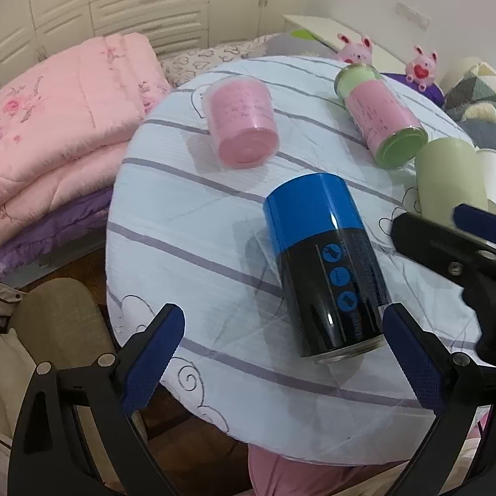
Query: To make the sage-green tumbler as far from the camera as the blue-and-black cylindrical cup, which way would the sage-green tumbler need to move, away from the camera or toward the camera?
Result: toward the camera
Query: Of the two upright gridlines in a rule-of-thirds overlay, which one, right or left, is closer to the sage-green tumbler?
Result: right
Query: Shifting the sage-green tumbler which way, right or left in the camera view, would widen the horizontal gap between it and the blue-and-black cylindrical cup?
Result: right
Query: Pulling the blue-and-black cylindrical cup to centre it in the picture: is the leading edge its right or left side?
Result: left
